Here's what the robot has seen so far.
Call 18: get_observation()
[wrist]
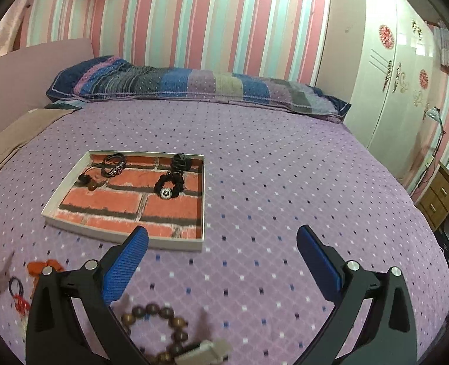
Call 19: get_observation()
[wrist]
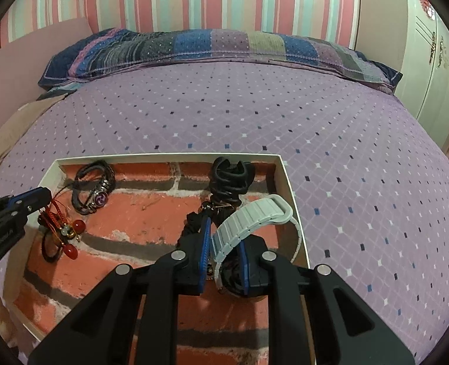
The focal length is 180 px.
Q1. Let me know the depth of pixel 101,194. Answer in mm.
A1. From the viewpoint of this photo, pixel 101,194 is 177 mm away.

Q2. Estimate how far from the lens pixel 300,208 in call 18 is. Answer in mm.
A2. Pixel 300,208 in call 18 has a depth from the camera of 390 mm.

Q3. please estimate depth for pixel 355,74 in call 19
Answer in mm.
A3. Pixel 355,74 in call 19 is at a depth of 633 mm.

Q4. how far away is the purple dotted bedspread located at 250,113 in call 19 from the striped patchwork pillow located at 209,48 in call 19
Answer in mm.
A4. The distance of the striped patchwork pillow located at 209,48 in call 19 from the purple dotted bedspread located at 250,113 in call 19 is about 531 mm.

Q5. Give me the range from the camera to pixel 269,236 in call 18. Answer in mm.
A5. Seen from the camera, pixel 269,236 in call 18 lies at a depth of 322 mm.

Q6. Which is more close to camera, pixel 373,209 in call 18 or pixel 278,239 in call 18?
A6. Between pixel 373,209 in call 18 and pixel 278,239 in call 18, the one that comes first in depth is pixel 278,239 in call 18.

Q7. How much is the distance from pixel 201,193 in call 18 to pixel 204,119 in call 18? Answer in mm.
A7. The actual distance between pixel 201,193 in call 18 and pixel 204,119 in call 18 is close to 453 mm.

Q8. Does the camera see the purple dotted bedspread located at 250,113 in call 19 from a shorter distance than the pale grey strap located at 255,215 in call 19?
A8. No.

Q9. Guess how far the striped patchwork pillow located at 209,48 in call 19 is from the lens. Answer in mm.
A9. The striped patchwork pillow located at 209,48 in call 19 sits 608 mm from the camera.

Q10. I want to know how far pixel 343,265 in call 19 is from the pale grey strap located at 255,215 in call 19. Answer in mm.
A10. The distance from pixel 343,265 in call 19 to the pale grey strap located at 255,215 in call 19 is 139 mm.

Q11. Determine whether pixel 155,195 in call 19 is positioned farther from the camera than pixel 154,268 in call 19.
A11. Yes.

